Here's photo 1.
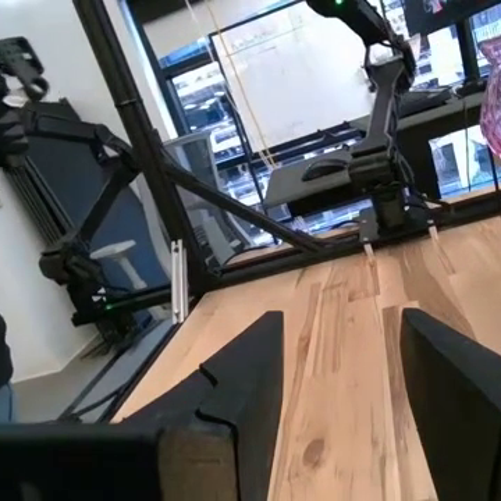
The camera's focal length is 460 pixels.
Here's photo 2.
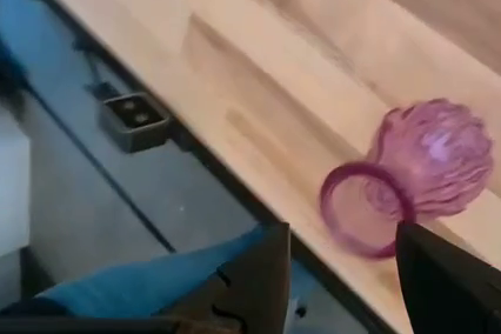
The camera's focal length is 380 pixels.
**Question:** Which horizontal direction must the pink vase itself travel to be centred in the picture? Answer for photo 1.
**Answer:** left

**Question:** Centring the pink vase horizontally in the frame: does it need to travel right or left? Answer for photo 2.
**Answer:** left

